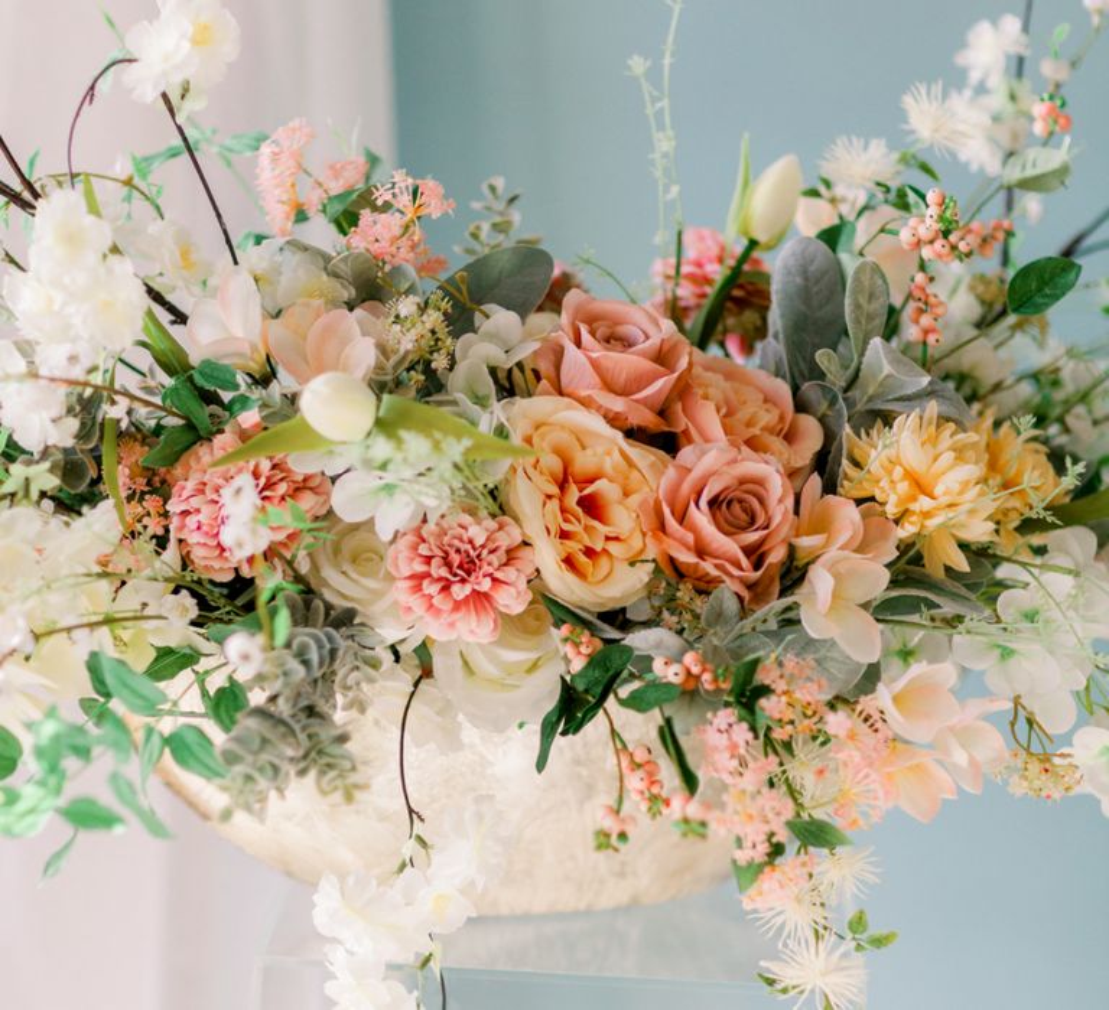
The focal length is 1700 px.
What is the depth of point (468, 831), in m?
0.786
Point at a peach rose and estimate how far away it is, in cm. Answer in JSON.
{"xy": [581, 501], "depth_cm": 79.1}
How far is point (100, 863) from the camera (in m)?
1.034
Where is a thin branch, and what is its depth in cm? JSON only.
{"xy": [199, 175], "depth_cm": 80.7}
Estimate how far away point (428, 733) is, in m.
0.830
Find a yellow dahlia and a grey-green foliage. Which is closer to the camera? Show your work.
Yellow dahlia: pixel (924, 484), depth ≈ 79.6 cm
Grey-green foliage: pixel (298, 709), depth ≈ 70.8 cm
Comparison: 70.8 < 79.6
Answer: grey-green foliage
